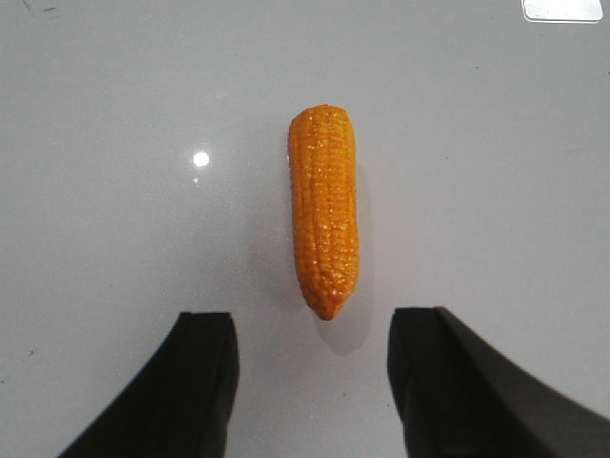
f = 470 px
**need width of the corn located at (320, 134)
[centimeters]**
3.7

